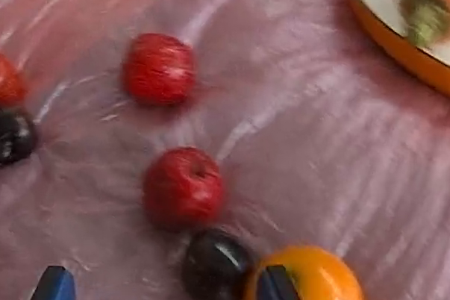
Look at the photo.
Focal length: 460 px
- In a frame centered on the red apple at (184, 186) with image x pointing right, is the x coordinate of the orange at (329, 288) positive or negative?
= positive
- If the wrist rolled 180 degrees so the camera is upside down, would the orange at (329, 288) show up to the right or left of the red apple at (184, 186)?
= left
